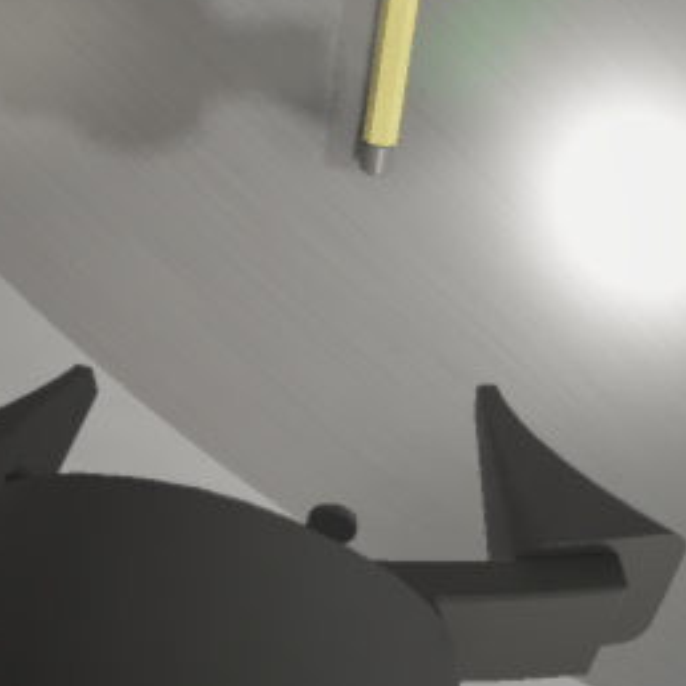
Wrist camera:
The camera sees the pencil at pixel [397, 22] at a depth of 164 mm.
From the camera's viewpoint, the farther of the spot at pixel [216, 482] and the spot at pixel [315, 110] is the spot at pixel [216, 482].
Measured from the camera, the spot at pixel [41, 227] is 226 mm away.
Relative to the camera, the spot at pixel [222, 142] sits at a depth of 199 mm.
The spot at pixel [41, 227] and the spot at pixel [222, 142] are 86 mm apart.
Looking through the camera, the spot at pixel [429, 533] is about 278 mm away.
